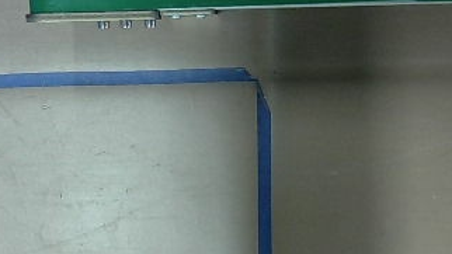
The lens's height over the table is 46.6 cm.
